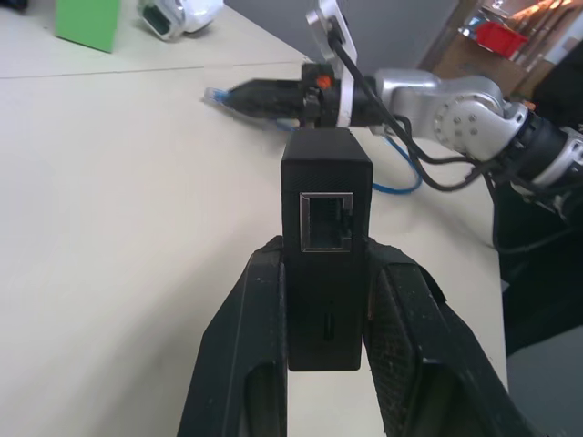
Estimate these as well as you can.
- what is distance of pixel (489, 313) to the camera
Measure in centimetres.
- 29.9 centimeters
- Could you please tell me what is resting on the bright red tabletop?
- The tabletop is actually white or cream rather than red, and a robot arm extends over it with a blue cable nearby.
- How far into the scene is pixel (330, 279), counting from the camera? Measure in centimetres.
- 8.3 centimeters
- How far off is the box located at (325, 272) from whoever took this picture? Measure in centimetres.
- 8.2 centimeters
- how far away is pixel (506, 157) from the box located at (325, 272)
Measure in centimetres.
- 30.0 centimeters
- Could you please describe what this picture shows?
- A black gripper holds a black rectangular object with a square opening above a pale table, with a grey and black robot arm, a blue cable and a green object in the background.
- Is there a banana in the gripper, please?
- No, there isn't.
